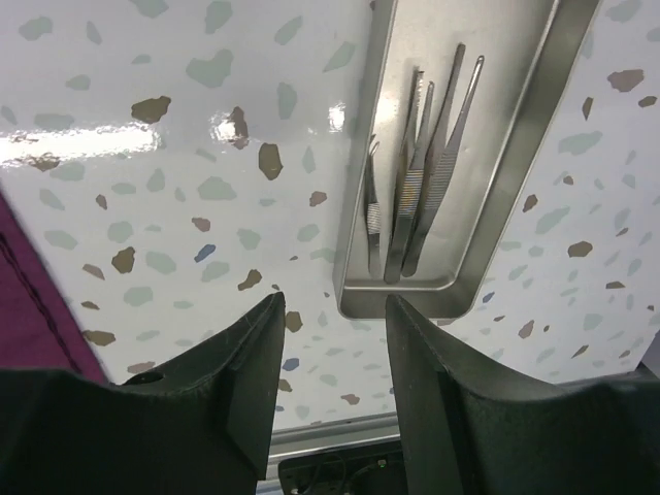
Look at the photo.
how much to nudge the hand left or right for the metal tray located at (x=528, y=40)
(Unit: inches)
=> right: 3.7
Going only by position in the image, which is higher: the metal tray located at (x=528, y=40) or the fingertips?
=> the metal tray located at (x=528, y=40)
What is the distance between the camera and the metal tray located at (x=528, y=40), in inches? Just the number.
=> 7.7
